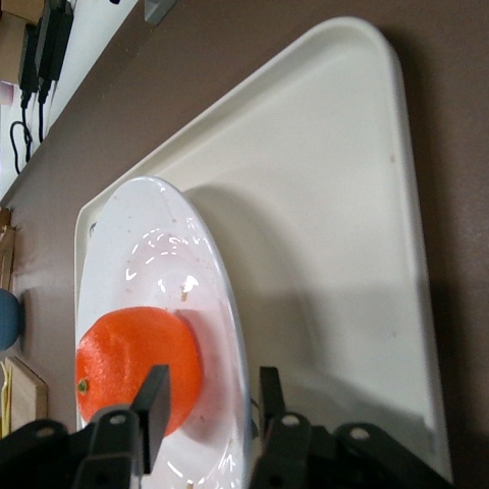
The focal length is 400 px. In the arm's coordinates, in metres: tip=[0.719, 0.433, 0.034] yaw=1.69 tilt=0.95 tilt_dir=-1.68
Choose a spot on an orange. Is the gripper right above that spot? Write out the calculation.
Orange: pixel (139, 368)
Going straight down, the gripper lands at: (278, 375)
Gap right in the picture ≈ -0.047 m
Gap up in the picture ≈ 0.003 m
Picture right, in the arm's axes = (cos(yaw), sin(yaw)) = (cos(1.69), sin(1.69)) = (-0.119, 0.993)
Picture up, in the arm's axes = (-sin(yaw), cos(yaw)) = (-0.993, -0.119)
Move = gap right * picture right + gap up * picture up = -0.047 * (-0.119, 0.993) + 0.003 * (-0.993, -0.119) = (0.003, -0.047) m
New position = tip + move = (0.719, 0.433) + (0.003, -0.047) = (0.722, 0.386) m
Distance to move = sqrt(0.003^2 + (-0.047)^2) = 0.047 m
Lined up (within 0.02 m)? 0.047 >= 0.02, so no
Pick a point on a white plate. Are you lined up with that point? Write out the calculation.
White plate: pixel (158, 256)
Going straight down, the gripper lands at: (278, 375)
Gap right in the picture ≈ -0.096 m
Gap up in the picture ≈ 0.060 m
Picture right, in the arm's axes = (cos(yaw), sin(yaw)) = (cos(1.69), sin(1.69)) = (-0.119, 0.993)
Picture up, in the arm's axes = (-sin(yaw), cos(yaw)) = (-0.993, -0.119)
Move = gap right * picture right + gap up * picture up = -0.096 * (-0.119, 0.993) + 0.060 * (-0.993, -0.119) = (-0.048, -0.102) m
New position = tip + move = (0.719, 0.433) + (-0.048, -0.102) = (0.671, 0.331) m
Distance to move = sqrt((-0.048)^2 + (-0.102)^2) = 0.113 m
Lined up (within 0.02 m)? 0.113 >= 0.02, so no
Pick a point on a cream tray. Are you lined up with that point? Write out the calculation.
Cream tray: pixel (320, 204)
Going straight down, the gripper lands at: (278, 375)
Gap right in the picture ≈ 0.028 m
Gap up in the picture ≈ 0.077 m
Picture right, in the arm's axes = (cos(yaw), sin(yaw)) = (cos(1.69), sin(1.69)) = (-0.119, 0.993)
Picture up, in the arm's axes = (-sin(yaw), cos(yaw)) = (-0.993, -0.119)
Move = gap right * picture right + gap up * picture up = 0.028 * (-0.119, 0.993) + 0.077 * (-0.993, -0.119) = (-0.080, 0.019) m
New position = tip + move = (0.719, 0.433) + (-0.080, 0.019) = (0.639, 0.452) m
Distance to move = sqrt((-0.080)^2 + 0.019^2) = 0.082 m
Lined up (within 0.02 m)? 0.082 >= 0.02, so no
